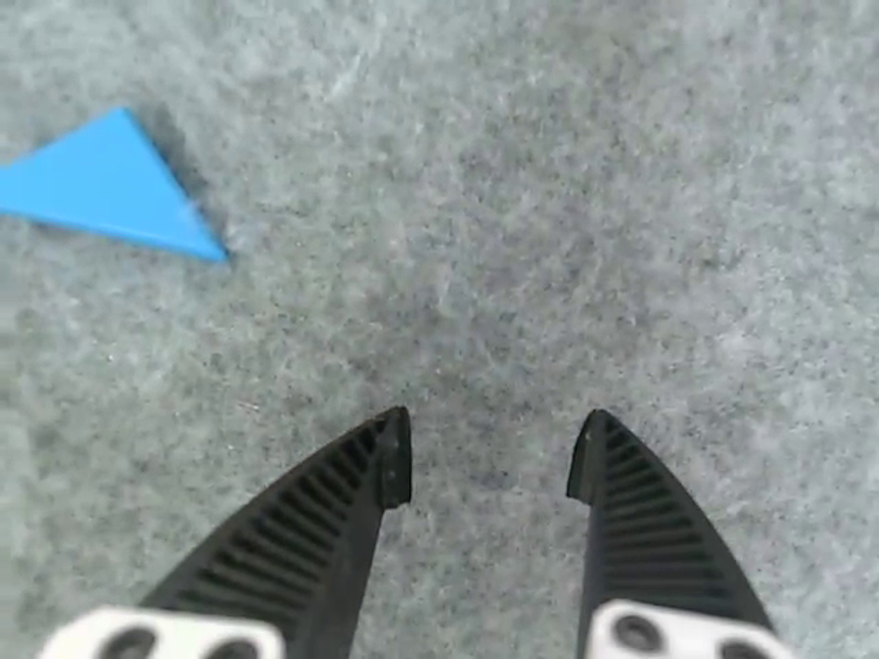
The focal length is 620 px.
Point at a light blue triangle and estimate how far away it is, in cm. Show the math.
Position in the image: (111, 192)
Endpoints: (108, 235), (134, 118)
Size in the image = √((134 - 108)² + (235 - 118)²) = 120 px
Physical size ≈ 2.3 cm
Depth = focal length · physical size / size in the image = 620 · 2.3 / 120 = 11.9 cm
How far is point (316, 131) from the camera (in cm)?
13.1
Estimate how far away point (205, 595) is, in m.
0.078
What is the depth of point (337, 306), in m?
0.133
